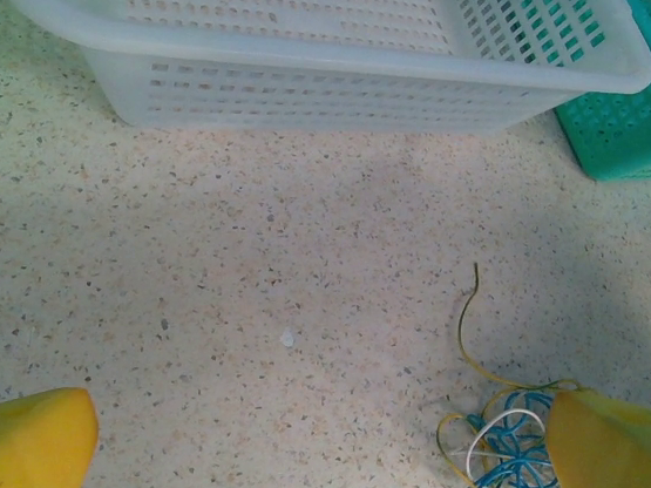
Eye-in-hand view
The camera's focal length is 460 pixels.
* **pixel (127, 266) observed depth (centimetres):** 22.8
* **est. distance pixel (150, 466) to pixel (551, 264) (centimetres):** 29.1
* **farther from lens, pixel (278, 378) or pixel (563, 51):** pixel (563, 51)
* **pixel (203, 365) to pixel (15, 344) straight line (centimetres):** 8.3
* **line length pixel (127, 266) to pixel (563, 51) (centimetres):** 31.8
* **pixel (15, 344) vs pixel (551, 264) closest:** pixel (15, 344)
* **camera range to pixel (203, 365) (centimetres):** 22.3
